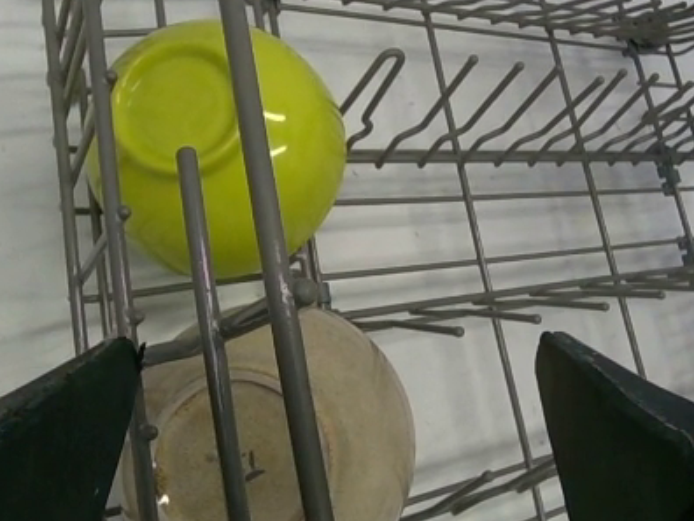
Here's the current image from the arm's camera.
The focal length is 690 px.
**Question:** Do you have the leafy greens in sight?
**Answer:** no

